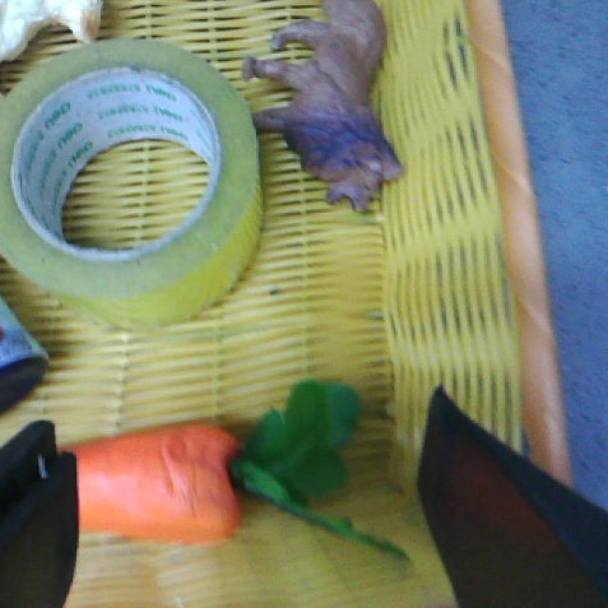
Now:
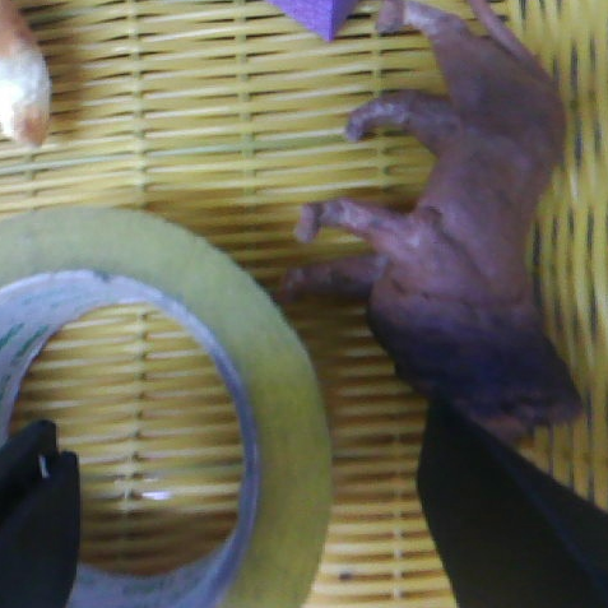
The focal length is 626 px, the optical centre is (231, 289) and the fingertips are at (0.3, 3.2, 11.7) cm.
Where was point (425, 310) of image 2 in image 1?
[311, 107]
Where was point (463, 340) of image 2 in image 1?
[330, 119]
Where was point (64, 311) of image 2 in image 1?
[103, 129]
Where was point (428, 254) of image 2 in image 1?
[312, 80]
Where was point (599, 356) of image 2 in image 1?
[409, 142]
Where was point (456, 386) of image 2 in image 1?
[329, 150]
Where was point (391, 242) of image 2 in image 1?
[293, 77]
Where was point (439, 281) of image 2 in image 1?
[318, 92]
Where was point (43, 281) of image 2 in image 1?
[104, 74]
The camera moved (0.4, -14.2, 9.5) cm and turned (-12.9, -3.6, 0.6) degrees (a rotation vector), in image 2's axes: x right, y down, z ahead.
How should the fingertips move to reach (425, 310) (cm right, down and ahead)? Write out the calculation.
Same point in image 1: (311, 107)
Lens distortion: small
Corrected for the turn = (311, 107) rotated by (12.9, 3.6, -0.6) degrees = (359, -64)
Disparity in y = -64 − 310 = -374 px
Pixels from centre = -64 − 289 = -353 px
Depth = (focal length × move down − pixels from centre × move ahead) ÷ disparity = (626 × (-14.2) − (-353) × 9.5) ÷ (-374) = (-8889.2 − (-3353.5)) ÷ (-374) = -5535.7 ÷ (-374) = 14.8 cm
Right of the camera = (x − centre x) × depth ÷ focal length = (425 − 231) × 14.8 ÷ 626 = 4.6 cm
Down from the camera = (y − centre y) × depth ÷ focal length = (310 − 289) × 14.8 ÷ 626 = 0.5 cm
From the fingertips = (right, down, depth) − fingertips = (4.6, 0.5, 14.8) − (0.3, 3.2, 11.7) = (4.3, -2.7, 3.1) cm
Between the fingers? no
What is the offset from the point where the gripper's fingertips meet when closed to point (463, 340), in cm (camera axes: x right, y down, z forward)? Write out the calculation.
Same point in image 1: (330, 119)
Lens distortion: small
Corrected for the turn = (330, 119) rotated by (12.9, 3.6, -0.6) degrees = (380, -50)
Disparity in y = -50 − 340 = -390 px
Pixels from centre = -50 − 289 = -339 px
Depth = (focal length × move down − pixels from centre × move ahead) ÷ disparity = (626 × (-14.2) − (-339) × 9.5) ÷ (-390) = (-8889.2 − (-3220.5)) ÷ (-390) = -5668.7 ÷ (-390) = 14.5 cm
Right of the camera = (x − centre x) × depth ÷ focal length = (463 − 231) × 14.5 ÷ 626 = 5.4 cm
Down from the camera = (y − centre y) × depth ÷ focal length = (340 − 289) × 14.5 ÷ 626 = 1.2 cm
From the fingertips = (right, down, depth) − fingertips = (5.4, 1.2, 14.5) − (0.3, 3.2, 11.7) = (5.1, -2.0, 2.8) cm
Between the fingers? no
